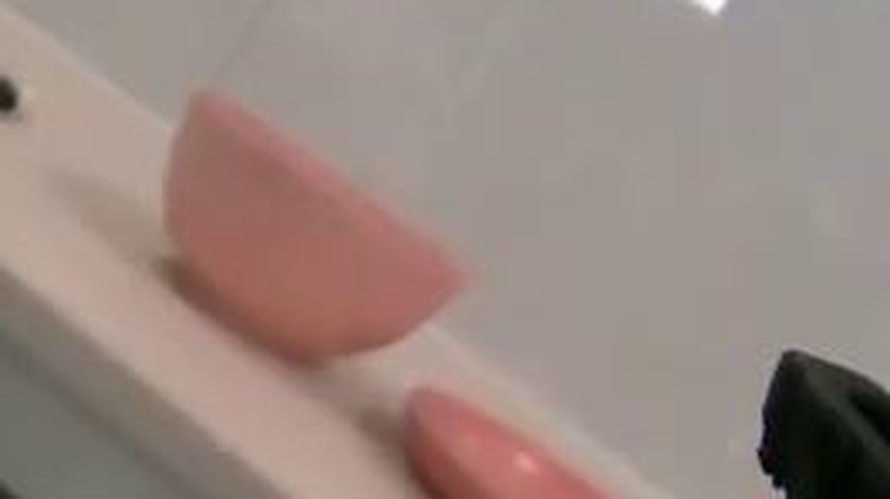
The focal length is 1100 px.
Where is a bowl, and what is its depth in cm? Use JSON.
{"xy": [298, 227], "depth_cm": 41.3}
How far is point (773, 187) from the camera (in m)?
0.80
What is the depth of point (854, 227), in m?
0.79
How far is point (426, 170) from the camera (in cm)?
90.0
